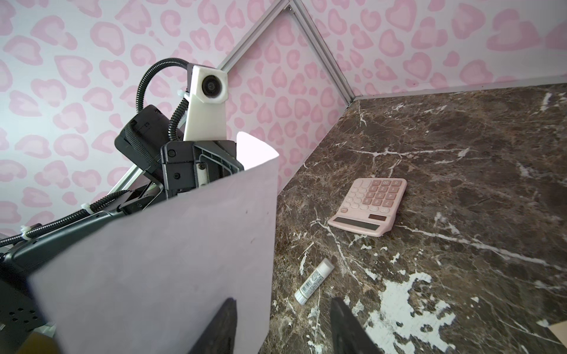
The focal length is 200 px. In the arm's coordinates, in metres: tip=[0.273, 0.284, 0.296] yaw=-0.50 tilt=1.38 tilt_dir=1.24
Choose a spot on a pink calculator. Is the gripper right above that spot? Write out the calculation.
Pink calculator: at (371, 205)
Where the gripper would land: below the image
Gap right in the image ~ 0.004 m
Gap up in the image ~ 0.232 m
Image right, in the arm's axes = (cos(yaw), sin(yaw)) = (cos(-0.50), sin(-0.50)) = (0.878, -0.479)
Image up, in the arm's axes = (-sin(yaw), cos(yaw)) = (0.479, 0.878)
Move = gap right * image right + gap up * image up = 0.004 * (0.878, -0.479) + 0.232 * (0.479, 0.878) = (0.115, 0.202) m
New position = tip + move = (0.273, 0.284) + (0.115, 0.202) = (0.388, 0.486) m
Distance to move = sqrt(0.115**2 + 0.202**2) = 0.232 m
Lined up (within 0.02 m)? 0.232 >= 0.02, so no
